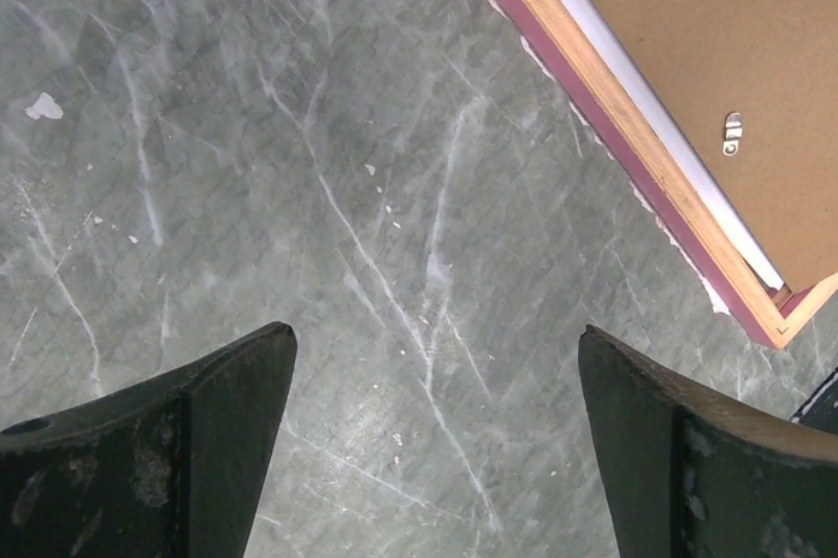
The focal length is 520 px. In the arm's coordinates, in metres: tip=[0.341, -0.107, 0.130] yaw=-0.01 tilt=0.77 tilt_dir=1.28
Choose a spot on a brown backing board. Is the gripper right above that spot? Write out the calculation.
Brown backing board: at (830, 58)
Going straight down, the gripper lands at: (382, 271)
Error right in the image ≈ 0.225 m
Error up in the image ≈ 0.110 m
Image right, in the arm's axes = (cos(yaw), sin(yaw)) = (cos(-0.01), sin(-0.01)) = (1.000, -0.010)
Image up, in the arm's axes = (-sin(yaw), cos(yaw)) = (0.010, 1.000)
Move = error right × image right + error up × image up = 0.225 × (1.000, -0.010) + 0.110 × (0.010, 1.000) = (0.226, 0.108) m
New position = tip + move = (0.341, -0.107) + (0.226, 0.108) = (0.567, 0.001) m
Length of the move = √(0.226² + 0.108²) = 0.250 m
Lined up (within 0.02 m)? 0.250 ≥ 0.02, so no
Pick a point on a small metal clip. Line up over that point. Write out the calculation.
Small metal clip: at (735, 124)
Going straight down, the gripper lands at: (382, 271)
Error right in the image ≈ 0.187 m
Error up in the image ≈ 0.078 m
Image right, in the arm's axes = (cos(yaw), sin(yaw)) = (cos(-0.01), sin(-0.01)) = (1.000, -0.010)
Image up, in the arm's axes = (-sin(yaw), cos(yaw)) = (0.010, 1.000)
Move = error right × image right + error up × image up = 0.187 × (1.000, -0.010) + 0.078 × (0.010, 1.000) = (0.188, 0.076) m
New position = tip + move = (0.341, -0.107) + (0.188, 0.076) = (0.529, -0.031) m
Length of the move = √(0.188² + 0.076²) = 0.203 m
Lined up before moving (within 0.02 m)? 0.203 ≥ 0.02, so no
